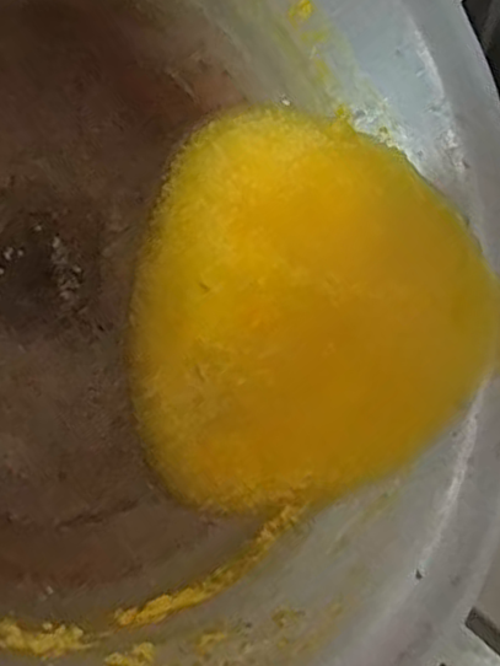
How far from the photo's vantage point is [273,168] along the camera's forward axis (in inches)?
17.04

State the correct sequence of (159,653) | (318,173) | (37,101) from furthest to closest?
(318,173), (37,101), (159,653)

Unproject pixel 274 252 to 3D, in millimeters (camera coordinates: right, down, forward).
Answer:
(13, -42, 425)

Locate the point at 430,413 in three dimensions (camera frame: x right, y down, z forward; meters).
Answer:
(0.088, 0.038, 0.402)

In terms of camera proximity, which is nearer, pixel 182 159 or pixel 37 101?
pixel 37 101

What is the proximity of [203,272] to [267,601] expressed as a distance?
16.1 centimetres

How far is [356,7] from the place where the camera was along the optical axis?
1.317 ft

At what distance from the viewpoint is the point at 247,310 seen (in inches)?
16.55

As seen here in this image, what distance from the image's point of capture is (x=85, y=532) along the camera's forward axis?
0.37 m

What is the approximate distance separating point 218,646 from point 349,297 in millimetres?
174

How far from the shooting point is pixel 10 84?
37.8 centimetres

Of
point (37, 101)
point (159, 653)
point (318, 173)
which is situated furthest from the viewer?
point (318, 173)

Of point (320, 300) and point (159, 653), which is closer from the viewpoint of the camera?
point (159, 653)

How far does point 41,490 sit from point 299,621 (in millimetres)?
121

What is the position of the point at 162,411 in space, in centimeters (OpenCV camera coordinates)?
(-4.2, 3.7, 41.2)

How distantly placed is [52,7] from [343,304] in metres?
0.20

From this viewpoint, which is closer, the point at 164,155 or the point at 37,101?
the point at 37,101

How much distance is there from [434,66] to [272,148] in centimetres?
9.5

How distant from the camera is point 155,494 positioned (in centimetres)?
39.8

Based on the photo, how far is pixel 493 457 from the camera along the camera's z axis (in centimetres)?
39.6

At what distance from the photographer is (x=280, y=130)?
436mm

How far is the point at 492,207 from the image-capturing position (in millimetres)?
423

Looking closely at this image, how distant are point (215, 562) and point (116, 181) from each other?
0.19m
